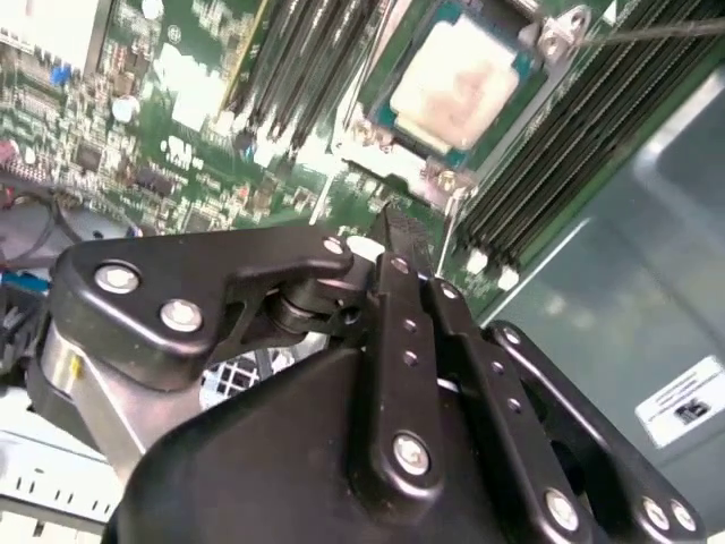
**Depth of the surface at x=595, y=132 from the viewer?**
around 19.9 cm

**Camera-to-surface at x=521, y=486 range?**
around 6.7 cm

**From the camera, how far is the surface at x=431, y=105?**
around 19.0 cm

**Which is the closer of the two, the surface at x=521, y=253 or the surface at x=235, y=315?**
the surface at x=235, y=315

**From where this photo was taken, how far away is the surface at x=147, y=431?**
around 6.3 cm

**What's the spatial distance between the surface at x=595, y=132 and the surface at x=147, y=431?**
around 20.9 cm

**What's the camera depth reading for the surface at x=355, y=371?**
around 8.3 cm

